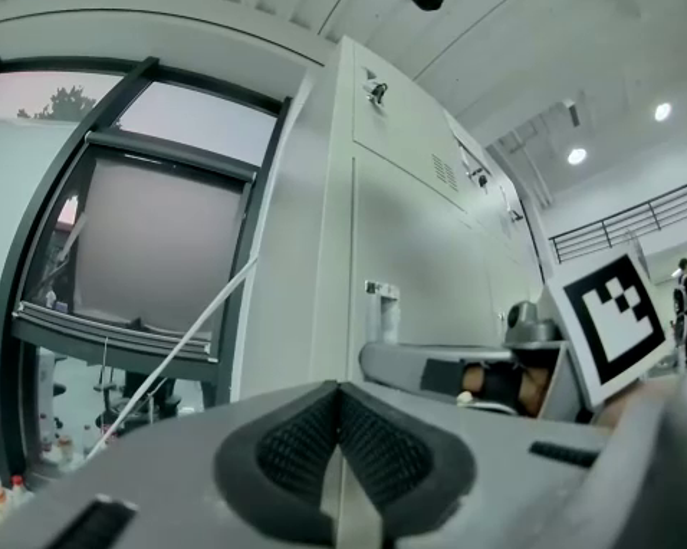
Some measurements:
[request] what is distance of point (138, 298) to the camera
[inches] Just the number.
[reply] 26.3
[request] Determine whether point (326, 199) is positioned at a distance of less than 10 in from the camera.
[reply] Yes
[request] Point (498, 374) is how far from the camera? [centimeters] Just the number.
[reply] 9.3
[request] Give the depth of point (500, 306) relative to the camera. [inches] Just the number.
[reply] 13.8
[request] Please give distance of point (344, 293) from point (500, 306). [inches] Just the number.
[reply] 13.5
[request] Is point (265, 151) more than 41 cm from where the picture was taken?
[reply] Yes
